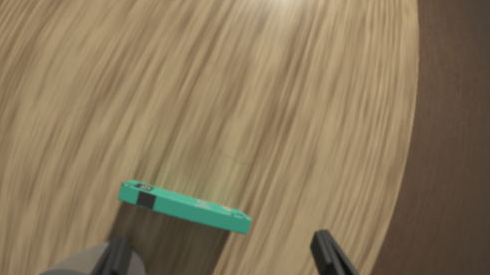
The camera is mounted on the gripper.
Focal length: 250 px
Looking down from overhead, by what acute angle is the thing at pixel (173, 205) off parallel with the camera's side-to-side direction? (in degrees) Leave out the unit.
16
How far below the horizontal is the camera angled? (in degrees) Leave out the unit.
74
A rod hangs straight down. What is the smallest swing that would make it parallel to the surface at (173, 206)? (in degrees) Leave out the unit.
89
